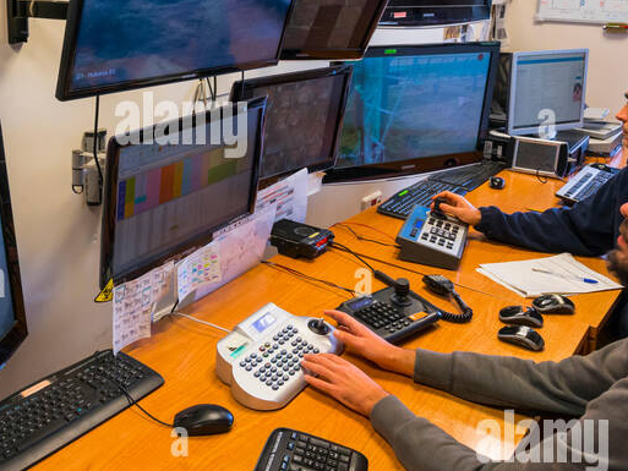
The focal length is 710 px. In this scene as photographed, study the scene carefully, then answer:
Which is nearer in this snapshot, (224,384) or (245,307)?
(224,384)

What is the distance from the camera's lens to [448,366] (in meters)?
1.66

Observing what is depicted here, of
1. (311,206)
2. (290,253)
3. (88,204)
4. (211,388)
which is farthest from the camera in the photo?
(311,206)

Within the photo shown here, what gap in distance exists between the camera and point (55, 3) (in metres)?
1.32

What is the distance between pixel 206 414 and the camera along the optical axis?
1.39m

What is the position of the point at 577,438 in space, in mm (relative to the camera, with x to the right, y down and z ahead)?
(409, 323, 1279)

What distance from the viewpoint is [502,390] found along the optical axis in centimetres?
163

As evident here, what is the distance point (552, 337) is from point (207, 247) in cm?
91

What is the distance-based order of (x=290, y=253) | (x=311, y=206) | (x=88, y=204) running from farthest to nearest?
(x=311, y=206), (x=290, y=253), (x=88, y=204)

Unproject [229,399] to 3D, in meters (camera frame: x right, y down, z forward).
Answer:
(-0.19, 0.34, 1.51)

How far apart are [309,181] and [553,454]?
55.4 inches

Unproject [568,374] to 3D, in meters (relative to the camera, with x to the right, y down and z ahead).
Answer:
(0.51, 0.29, 1.64)

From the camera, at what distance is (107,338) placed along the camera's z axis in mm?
2023

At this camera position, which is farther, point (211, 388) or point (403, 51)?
point (403, 51)

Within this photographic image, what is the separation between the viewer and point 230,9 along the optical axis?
1519 millimetres

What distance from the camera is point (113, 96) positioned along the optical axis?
5.98 feet

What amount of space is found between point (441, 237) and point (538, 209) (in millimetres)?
724

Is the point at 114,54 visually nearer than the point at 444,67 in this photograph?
Yes

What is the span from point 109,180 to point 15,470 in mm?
542

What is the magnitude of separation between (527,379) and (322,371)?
428 millimetres

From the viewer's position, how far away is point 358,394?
152 cm

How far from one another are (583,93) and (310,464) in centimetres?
296

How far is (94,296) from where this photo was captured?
197cm
